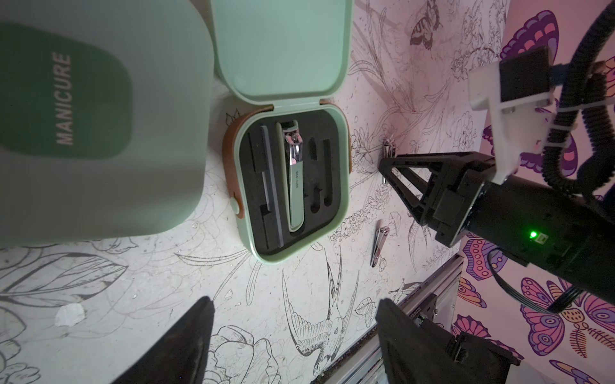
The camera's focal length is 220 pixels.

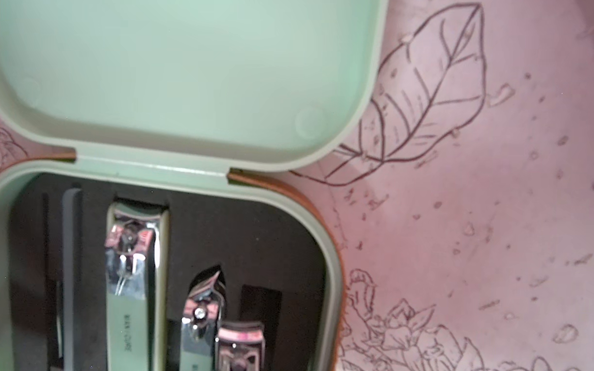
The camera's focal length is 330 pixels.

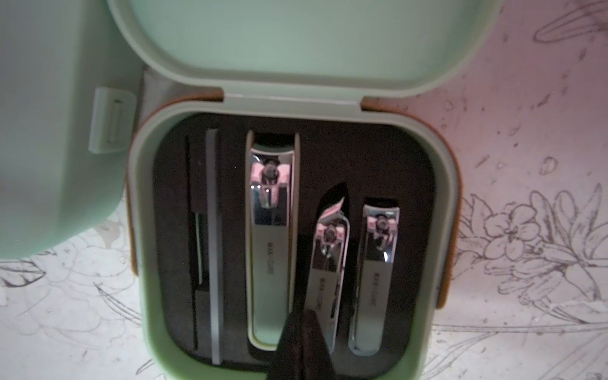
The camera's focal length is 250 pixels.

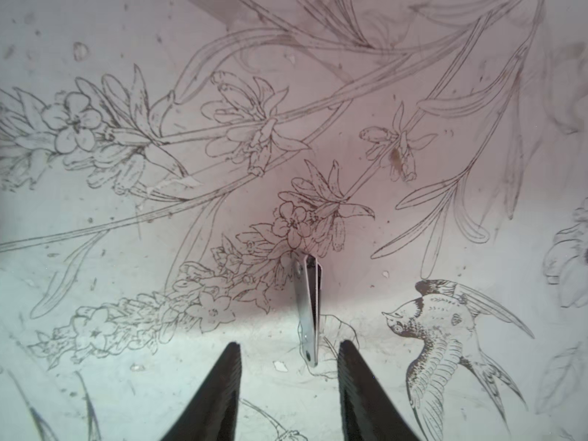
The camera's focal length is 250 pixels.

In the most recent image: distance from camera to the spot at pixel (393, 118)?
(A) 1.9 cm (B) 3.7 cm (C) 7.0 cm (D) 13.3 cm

(D)

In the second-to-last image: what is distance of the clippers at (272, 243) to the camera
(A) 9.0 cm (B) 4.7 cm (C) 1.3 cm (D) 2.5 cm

(A)

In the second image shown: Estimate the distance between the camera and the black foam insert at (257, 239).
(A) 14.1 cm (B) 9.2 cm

(B)

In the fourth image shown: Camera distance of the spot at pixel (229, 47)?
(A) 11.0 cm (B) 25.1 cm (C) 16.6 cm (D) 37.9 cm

(A)

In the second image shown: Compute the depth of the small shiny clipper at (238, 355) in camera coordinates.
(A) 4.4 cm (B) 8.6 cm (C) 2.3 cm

(B)

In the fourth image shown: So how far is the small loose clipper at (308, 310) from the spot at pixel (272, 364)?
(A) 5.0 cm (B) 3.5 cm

(B)

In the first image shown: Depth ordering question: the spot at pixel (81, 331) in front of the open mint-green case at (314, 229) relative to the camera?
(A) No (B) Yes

(B)

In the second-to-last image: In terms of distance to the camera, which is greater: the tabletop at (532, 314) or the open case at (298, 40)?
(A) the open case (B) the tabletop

(B)

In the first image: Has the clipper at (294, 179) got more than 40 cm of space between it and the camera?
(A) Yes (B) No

(B)

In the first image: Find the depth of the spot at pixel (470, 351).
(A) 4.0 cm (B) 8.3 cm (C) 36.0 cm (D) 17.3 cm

(C)

